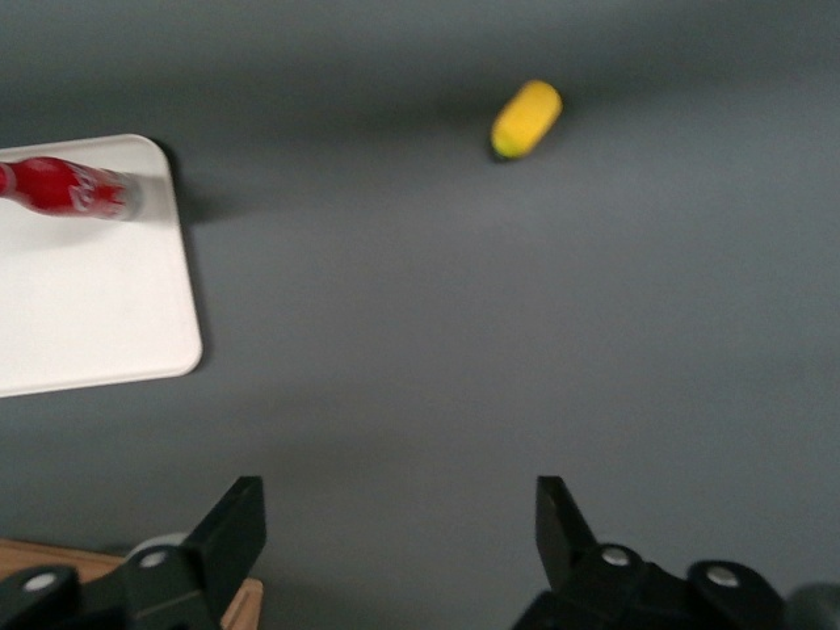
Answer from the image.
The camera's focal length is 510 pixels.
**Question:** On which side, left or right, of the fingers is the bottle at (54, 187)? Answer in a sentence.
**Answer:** With the gripper as reference, the bottle at (54, 187) sits to the left.

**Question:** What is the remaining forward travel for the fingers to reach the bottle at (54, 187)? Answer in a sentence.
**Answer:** The axial distance from the jaws to the bottle at (54, 187) is 11.4in.

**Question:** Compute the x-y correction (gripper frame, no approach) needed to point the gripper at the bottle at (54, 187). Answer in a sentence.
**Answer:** The sideways and vertical offset from the gripper's axis to the bottle at (54, 187) is 12.2in to the left and 5.0in up.

